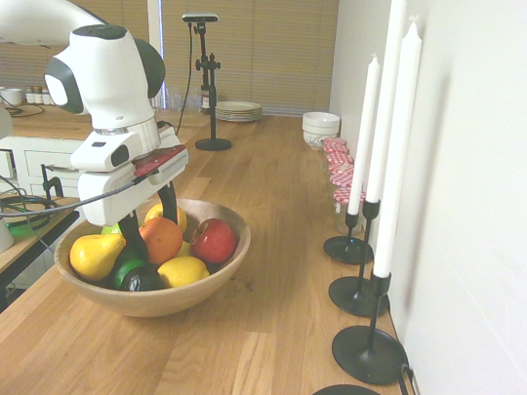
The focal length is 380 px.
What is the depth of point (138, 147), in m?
0.54
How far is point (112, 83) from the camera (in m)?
0.50
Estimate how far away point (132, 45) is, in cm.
51.5
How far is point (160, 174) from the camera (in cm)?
61.5
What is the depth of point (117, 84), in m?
0.50
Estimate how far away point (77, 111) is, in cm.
55.6
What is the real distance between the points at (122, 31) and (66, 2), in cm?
25.6
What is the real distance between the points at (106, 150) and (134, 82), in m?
0.10
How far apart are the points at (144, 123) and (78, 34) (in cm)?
13.7
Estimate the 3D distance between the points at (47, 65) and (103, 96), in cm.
12.3
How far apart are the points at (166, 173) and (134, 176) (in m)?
0.07
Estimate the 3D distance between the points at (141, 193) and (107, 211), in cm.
6.5
